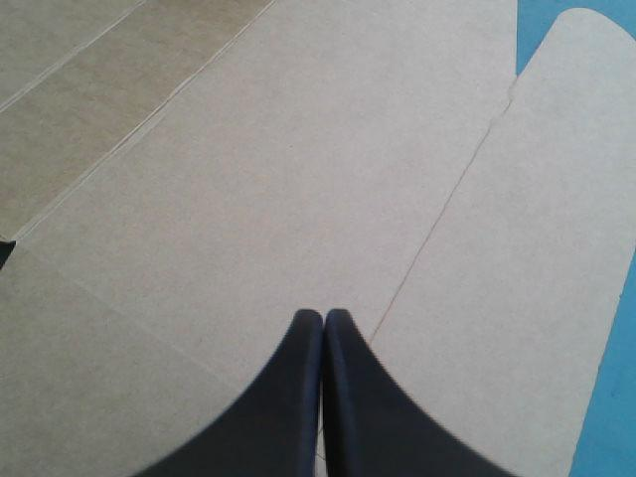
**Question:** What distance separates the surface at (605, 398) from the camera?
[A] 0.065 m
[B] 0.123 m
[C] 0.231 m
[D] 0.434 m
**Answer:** [C] 0.231 m

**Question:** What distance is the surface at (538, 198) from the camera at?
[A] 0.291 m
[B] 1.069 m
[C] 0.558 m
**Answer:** [A] 0.291 m

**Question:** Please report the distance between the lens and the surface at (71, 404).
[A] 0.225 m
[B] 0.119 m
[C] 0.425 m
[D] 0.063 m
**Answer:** [A] 0.225 m

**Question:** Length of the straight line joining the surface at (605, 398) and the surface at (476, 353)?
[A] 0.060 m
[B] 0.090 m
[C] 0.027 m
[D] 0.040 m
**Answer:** [A] 0.060 m

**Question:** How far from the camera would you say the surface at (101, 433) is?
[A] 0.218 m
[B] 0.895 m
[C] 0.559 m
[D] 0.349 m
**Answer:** [A] 0.218 m

